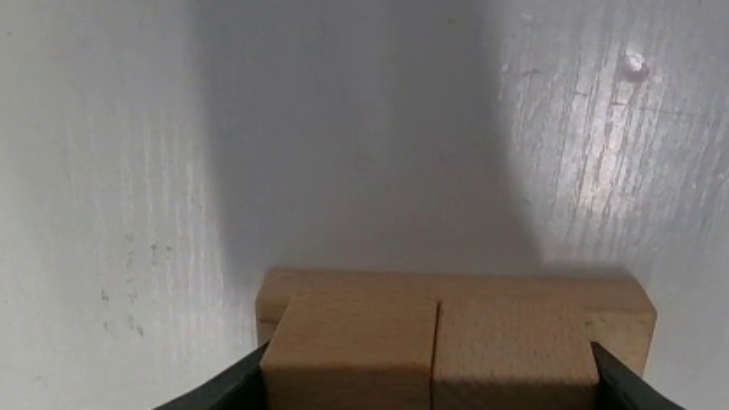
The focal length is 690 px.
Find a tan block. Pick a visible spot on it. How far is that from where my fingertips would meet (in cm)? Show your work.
Where the fingertips would meet: pixel (436, 352), depth ≈ 14.9 cm
Tan block: pixel (514, 381), depth ≈ 12.1 cm
Ahead = object depth - fingertip depth = 12.1 - 14.9 = -2.8 cm
Right of the fingertips ≈ 1.5 cm
Down from the fingertips ≈ 0.2 cm
Total distance = √(ahead² + right² + down²) = √((-2.8)² + 1.5² + 0.2²) = 3.2 cm
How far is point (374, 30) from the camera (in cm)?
13.5
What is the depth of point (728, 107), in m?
0.147
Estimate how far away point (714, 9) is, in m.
0.137
